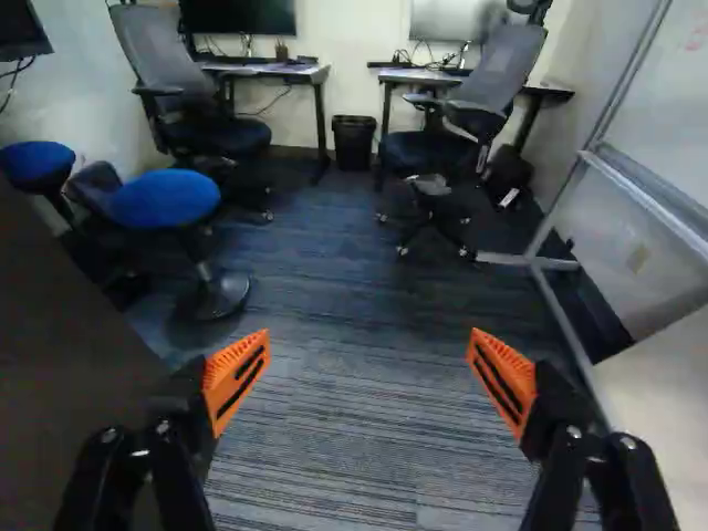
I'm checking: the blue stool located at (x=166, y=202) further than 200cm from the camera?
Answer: No
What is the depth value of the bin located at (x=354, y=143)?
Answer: About 223.8cm
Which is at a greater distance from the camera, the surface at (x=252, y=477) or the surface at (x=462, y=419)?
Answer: The surface at (x=462, y=419)
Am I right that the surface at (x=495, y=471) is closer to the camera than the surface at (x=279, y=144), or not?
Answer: Yes
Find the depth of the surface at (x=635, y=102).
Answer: About 84.3cm
